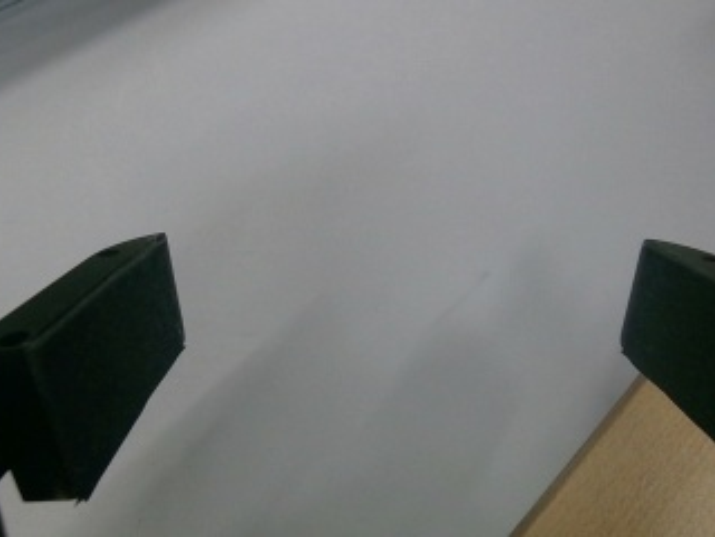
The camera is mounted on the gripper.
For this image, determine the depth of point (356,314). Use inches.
5.1 inches
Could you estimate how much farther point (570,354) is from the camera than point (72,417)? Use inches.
2.3 inches
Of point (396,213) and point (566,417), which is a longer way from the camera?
point (396,213)
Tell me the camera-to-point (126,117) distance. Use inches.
6.5 inches
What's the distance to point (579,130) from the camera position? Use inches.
6.3 inches
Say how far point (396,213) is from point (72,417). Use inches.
4.0 inches
